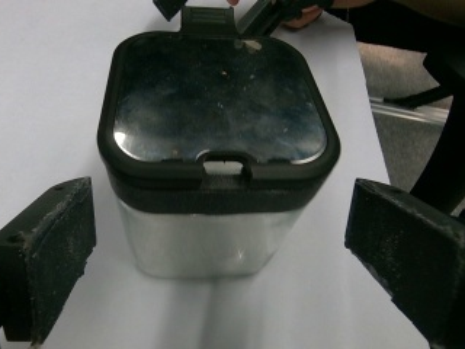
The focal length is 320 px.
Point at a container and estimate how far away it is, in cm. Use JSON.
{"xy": [217, 140], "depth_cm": 9.3}
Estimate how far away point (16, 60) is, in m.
0.25
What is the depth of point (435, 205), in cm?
41.1
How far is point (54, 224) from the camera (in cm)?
7.1
